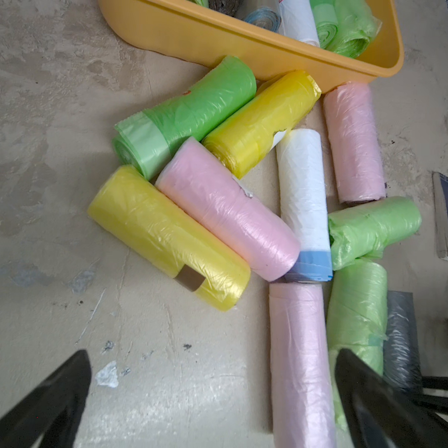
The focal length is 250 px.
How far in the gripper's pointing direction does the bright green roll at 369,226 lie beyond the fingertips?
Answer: Approximately 162 mm
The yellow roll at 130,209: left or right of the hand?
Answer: Left
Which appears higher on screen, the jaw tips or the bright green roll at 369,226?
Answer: The bright green roll at 369,226
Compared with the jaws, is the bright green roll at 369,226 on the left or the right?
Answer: Right
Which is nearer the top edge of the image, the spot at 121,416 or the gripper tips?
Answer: The gripper tips
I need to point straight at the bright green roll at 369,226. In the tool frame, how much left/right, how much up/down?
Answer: Right 159 mm / down 35 mm
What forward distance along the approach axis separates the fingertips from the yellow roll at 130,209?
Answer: Approximately 95 mm
